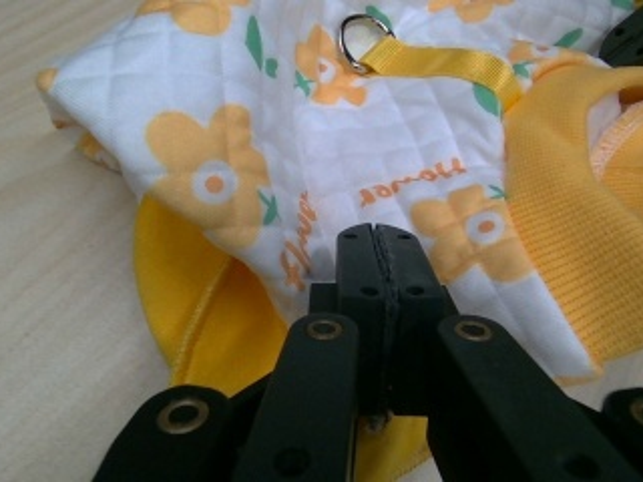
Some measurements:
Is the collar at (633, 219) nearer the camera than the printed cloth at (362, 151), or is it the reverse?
collar
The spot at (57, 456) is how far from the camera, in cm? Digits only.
10.0
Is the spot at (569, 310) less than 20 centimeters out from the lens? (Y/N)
Y.
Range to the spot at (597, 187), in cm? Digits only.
9.3
